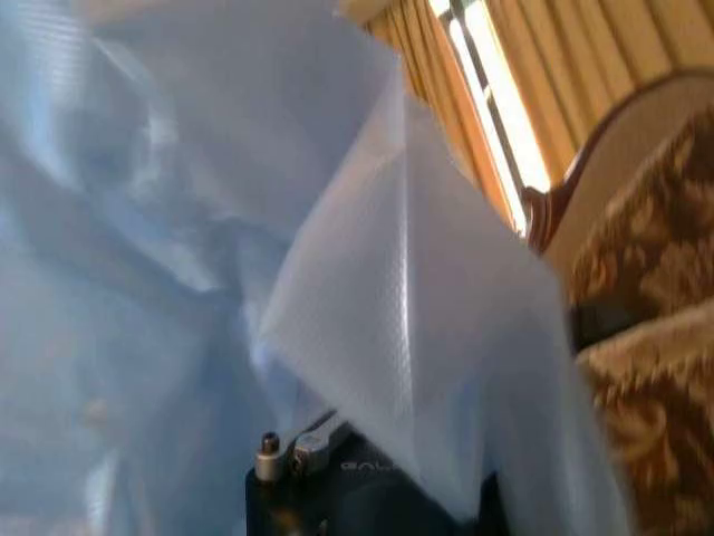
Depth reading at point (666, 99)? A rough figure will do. 5 feet
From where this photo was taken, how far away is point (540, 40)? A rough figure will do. 7 feet
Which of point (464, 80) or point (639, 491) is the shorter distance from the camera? point (639, 491)
